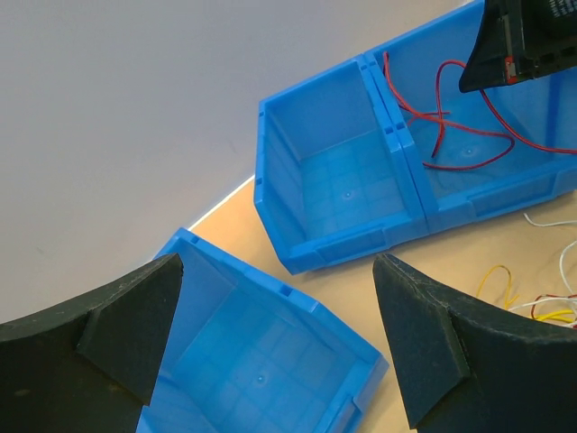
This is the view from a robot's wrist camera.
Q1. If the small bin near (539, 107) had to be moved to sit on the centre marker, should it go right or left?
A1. left

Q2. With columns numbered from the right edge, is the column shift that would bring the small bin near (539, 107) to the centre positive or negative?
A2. positive

